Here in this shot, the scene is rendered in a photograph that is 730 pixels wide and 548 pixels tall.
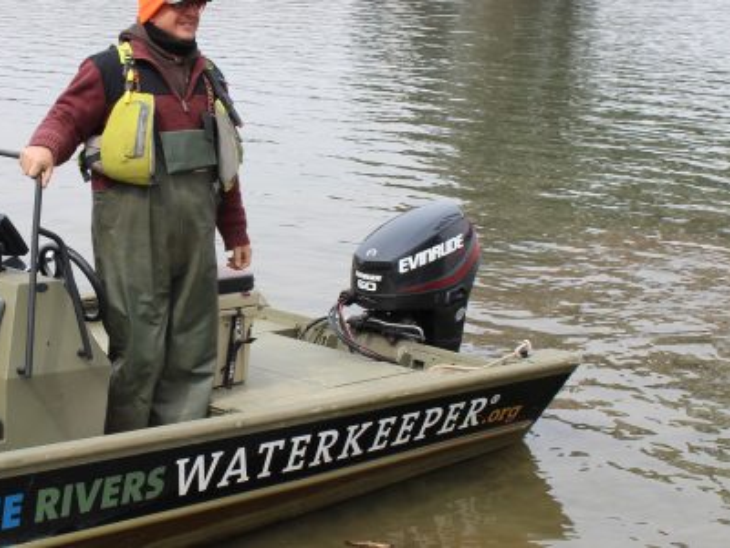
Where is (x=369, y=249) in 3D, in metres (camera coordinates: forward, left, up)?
(7.90, -0.02, 0.12)

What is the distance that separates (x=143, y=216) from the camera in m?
5.92

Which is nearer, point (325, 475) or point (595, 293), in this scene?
point (325, 475)

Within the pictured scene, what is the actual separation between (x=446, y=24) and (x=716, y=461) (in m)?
26.8

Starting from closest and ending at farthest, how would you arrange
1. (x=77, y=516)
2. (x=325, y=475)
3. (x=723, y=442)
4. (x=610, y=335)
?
1. (x=77, y=516)
2. (x=325, y=475)
3. (x=723, y=442)
4. (x=610, y=335)

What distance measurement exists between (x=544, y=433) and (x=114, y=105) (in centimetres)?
356

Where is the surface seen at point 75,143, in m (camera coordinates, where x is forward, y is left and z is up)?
(5.80, 1.02, 0.46)

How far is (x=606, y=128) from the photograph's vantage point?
20.1 metres

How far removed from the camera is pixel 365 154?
56.5ft

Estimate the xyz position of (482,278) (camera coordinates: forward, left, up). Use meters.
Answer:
(11.72, -0.82, -0.03)

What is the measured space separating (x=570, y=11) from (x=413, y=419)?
34.8 meters

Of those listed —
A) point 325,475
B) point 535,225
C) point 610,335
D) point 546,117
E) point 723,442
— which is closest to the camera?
point 325,475

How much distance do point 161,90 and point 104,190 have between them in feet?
1.36

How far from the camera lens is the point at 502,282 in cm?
1167

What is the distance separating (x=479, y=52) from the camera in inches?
1137

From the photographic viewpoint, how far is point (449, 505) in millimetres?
7455

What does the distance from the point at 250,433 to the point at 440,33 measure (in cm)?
2664

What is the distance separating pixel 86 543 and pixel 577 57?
79.4ft

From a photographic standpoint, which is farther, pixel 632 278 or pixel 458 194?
pixel 458 194

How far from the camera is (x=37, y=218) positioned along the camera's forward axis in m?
5.50

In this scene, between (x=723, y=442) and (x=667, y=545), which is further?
(x=723, y=442)

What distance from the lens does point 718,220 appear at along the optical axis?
1446cm

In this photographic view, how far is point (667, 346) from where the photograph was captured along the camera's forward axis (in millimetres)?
10218
